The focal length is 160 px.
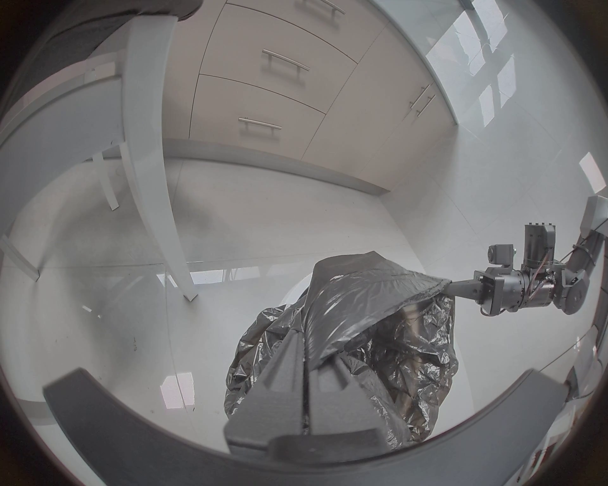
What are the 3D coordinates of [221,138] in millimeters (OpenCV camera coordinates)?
(-289, -373, 482)

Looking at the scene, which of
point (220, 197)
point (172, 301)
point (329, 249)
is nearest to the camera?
point (172, 301)

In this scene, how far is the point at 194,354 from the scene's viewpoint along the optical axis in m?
0.259

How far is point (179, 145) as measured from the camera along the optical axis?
1.524 feet

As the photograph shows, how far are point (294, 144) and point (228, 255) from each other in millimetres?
499

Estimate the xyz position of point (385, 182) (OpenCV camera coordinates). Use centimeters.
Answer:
(54.7, -41.3, 98.9)

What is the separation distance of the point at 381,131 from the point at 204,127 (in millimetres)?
743

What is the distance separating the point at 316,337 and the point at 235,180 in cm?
65.5

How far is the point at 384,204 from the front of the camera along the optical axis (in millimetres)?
1168

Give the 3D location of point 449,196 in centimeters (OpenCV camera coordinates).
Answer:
(87.8, -28.5, 76.7)

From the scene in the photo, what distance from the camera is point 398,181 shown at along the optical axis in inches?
40.34

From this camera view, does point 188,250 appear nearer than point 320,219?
Yes

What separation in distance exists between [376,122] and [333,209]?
0.457 meters

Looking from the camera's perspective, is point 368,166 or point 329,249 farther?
point 368,166

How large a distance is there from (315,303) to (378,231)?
909 millimetres

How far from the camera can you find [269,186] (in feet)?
2.167

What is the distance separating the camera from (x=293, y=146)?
0.610 meters

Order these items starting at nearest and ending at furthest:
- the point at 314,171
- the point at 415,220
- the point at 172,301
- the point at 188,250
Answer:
1. the point at 172,301
2. the point at 188,250
3. the point at 314,171
4. the point at 415,220

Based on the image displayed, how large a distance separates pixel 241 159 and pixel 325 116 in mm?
388

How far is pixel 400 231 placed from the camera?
106.6cm

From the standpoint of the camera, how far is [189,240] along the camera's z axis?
0.386 m

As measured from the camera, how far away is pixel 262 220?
0.544 m
